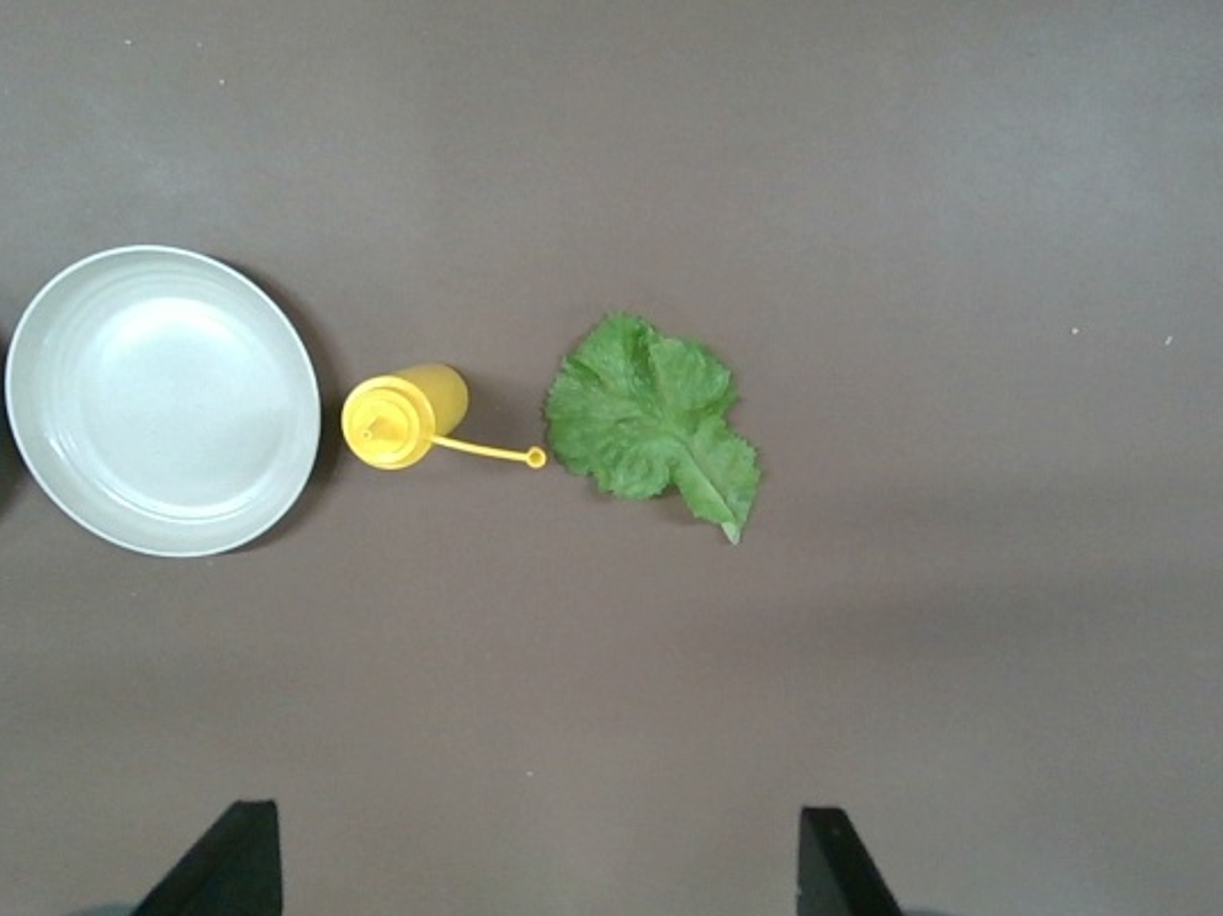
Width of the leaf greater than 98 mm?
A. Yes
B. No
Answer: A
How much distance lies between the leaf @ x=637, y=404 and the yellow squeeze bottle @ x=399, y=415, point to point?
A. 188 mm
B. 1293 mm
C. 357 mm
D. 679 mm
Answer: A
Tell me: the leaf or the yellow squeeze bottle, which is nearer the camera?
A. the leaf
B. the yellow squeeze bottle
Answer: B
